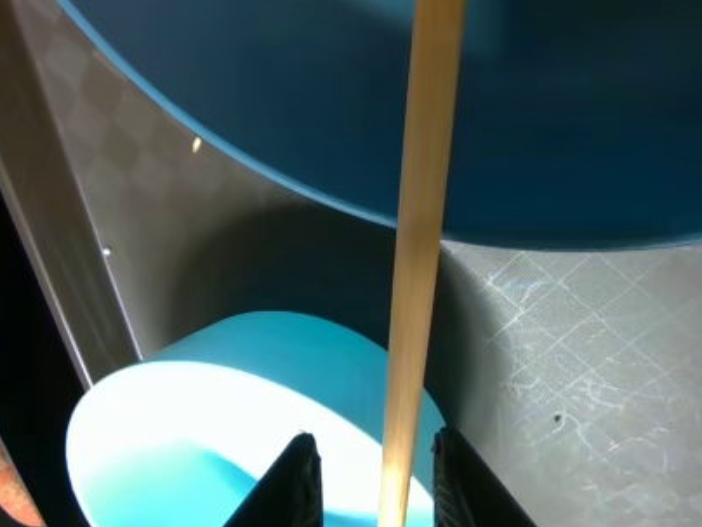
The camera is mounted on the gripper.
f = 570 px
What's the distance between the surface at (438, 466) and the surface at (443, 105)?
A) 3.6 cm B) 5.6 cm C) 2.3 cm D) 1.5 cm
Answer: B
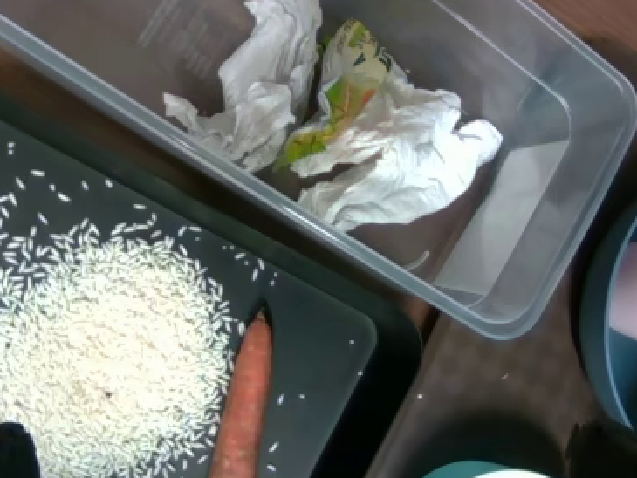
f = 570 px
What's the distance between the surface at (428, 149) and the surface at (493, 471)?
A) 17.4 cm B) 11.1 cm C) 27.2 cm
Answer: A
